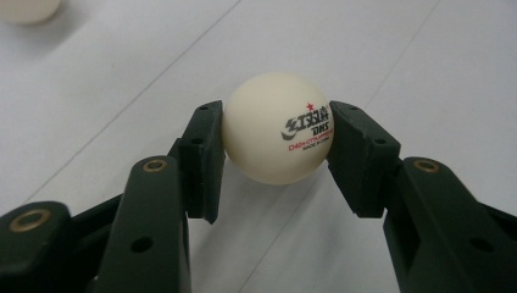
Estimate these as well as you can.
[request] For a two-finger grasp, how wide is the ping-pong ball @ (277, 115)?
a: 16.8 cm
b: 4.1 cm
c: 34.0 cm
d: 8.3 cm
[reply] b
